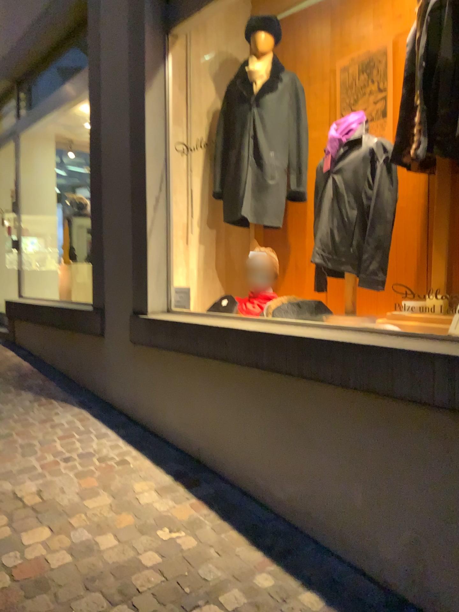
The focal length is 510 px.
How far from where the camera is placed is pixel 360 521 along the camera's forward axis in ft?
6.28

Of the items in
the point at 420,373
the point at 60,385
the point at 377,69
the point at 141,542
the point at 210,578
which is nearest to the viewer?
the point at 420,373

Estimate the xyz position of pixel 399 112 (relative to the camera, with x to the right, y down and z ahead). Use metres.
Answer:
(0.83, -0.91, 2.46)

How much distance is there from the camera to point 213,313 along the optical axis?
2.85m

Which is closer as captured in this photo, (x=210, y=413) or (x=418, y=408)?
(x=418, y=408)

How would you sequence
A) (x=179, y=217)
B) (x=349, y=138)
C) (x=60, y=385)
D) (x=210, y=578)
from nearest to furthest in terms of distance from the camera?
(x=210, y=578) → (x=349, y=138) → (x=179, y=217) → (x=60, y=385)

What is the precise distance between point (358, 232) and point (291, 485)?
1199mm

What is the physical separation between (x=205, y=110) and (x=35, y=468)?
8.05ft

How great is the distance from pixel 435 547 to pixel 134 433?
6.11 ft

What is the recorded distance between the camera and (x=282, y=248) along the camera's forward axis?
3.41 meters

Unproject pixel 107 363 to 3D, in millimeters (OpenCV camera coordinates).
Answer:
(-844, 447, 3525)

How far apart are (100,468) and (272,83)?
243cm

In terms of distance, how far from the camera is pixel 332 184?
2422 mm

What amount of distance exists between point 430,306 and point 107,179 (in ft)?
7.07

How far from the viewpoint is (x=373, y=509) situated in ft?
6.14

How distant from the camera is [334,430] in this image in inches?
78.2

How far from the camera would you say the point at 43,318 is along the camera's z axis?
4418mm

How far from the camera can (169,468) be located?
2.64 m

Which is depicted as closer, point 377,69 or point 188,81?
point 377,69

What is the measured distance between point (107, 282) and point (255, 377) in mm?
1515

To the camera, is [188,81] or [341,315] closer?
[341,315]

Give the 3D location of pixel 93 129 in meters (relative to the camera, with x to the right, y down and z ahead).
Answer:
(-0.90, -1.13, 3.35)

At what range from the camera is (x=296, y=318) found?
2.38 meters
